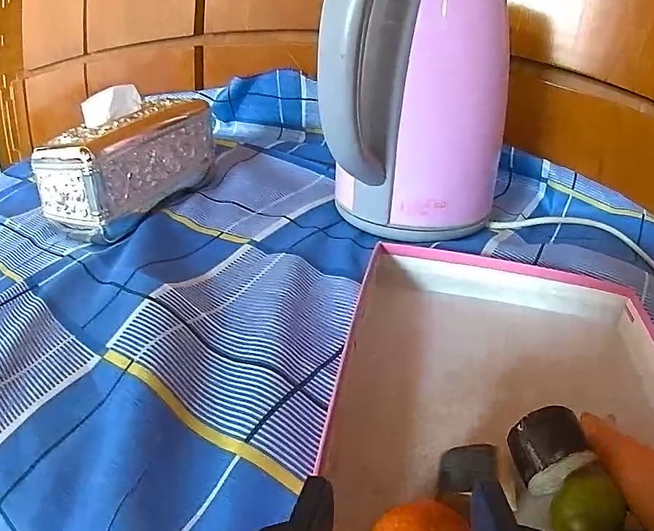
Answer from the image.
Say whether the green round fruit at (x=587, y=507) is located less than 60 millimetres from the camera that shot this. no
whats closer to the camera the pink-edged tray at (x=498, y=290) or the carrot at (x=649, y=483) the carrot
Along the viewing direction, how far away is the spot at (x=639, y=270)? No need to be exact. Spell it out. three hundred eighteen millimetres
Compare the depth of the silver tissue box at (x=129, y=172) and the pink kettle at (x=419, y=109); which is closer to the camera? the pink kettle
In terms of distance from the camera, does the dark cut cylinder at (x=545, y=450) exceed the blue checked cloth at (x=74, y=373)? no
